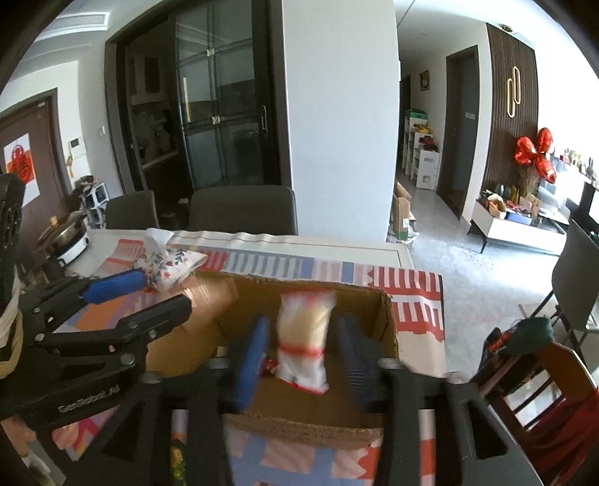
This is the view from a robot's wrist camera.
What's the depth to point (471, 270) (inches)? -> I'd estimate 60.6 in.
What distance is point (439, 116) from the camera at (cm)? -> Around 245.8 cm.
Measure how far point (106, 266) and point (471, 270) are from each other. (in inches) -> They're about 88.8 in apart.
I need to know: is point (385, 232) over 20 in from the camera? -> yes
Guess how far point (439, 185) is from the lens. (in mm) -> Somewhere near 2789 mm.
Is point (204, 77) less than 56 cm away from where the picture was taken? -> no
